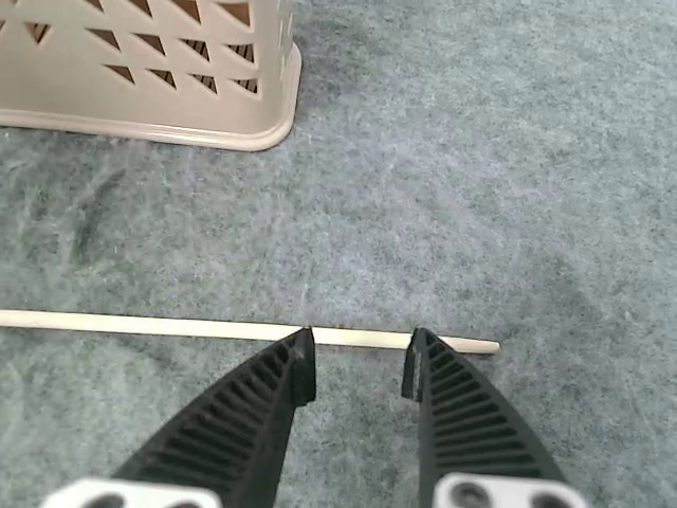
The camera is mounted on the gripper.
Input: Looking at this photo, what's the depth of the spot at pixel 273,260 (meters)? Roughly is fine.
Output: 0.19 meters
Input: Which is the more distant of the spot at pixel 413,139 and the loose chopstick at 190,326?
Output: the spot at pixel 413,139
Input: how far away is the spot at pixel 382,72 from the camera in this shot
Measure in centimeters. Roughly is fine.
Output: 23 centimeters
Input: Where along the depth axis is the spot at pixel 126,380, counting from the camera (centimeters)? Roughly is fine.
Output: 16 centimeters
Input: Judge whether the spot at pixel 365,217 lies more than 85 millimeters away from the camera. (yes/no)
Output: yes
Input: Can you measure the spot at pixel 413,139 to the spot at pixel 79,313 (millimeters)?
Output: 152 millimeters
